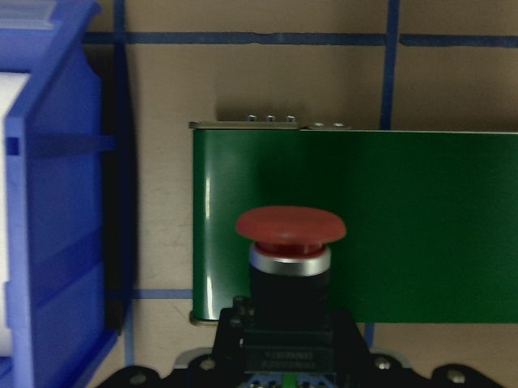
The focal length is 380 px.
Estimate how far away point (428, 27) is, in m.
0.329
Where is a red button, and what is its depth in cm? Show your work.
Pixel: (286, 230)
Edge pixels: (237, 231), (346, 231)
Span in the image = 346 - 237 = 109 px
True span ~ 4.4 cm
Depth = focal length * true span / span in the image = 380 * 4.4 / 109 = 15.3 cm
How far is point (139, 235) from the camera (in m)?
0.358
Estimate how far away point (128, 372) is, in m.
0.104
